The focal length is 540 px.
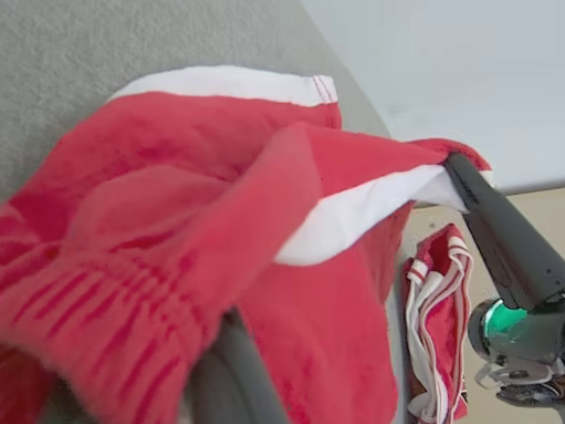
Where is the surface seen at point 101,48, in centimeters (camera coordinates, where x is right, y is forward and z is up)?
(-5.4, 15.6, 5.0)

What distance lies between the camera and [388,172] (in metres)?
0.243

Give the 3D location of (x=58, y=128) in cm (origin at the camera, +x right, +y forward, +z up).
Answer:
(-5.9, 13.5, 2.2)

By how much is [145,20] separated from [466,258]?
0.355 meters

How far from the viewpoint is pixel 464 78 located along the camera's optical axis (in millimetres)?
995

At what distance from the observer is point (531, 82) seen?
100.7cm

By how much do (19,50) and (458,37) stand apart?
0.851 metres

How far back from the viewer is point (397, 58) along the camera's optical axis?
92.7 centimetres

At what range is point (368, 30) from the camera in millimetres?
851

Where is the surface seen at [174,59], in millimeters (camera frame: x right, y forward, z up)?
(-39, 196, 56)

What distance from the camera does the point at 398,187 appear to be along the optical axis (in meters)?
0.252

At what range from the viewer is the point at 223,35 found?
242 mm

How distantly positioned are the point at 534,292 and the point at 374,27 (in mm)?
648

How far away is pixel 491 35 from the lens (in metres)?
0.879

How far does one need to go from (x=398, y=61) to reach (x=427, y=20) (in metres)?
0.109

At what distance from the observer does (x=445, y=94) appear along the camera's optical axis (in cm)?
104.5

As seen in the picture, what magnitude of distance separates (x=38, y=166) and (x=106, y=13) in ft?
0.204
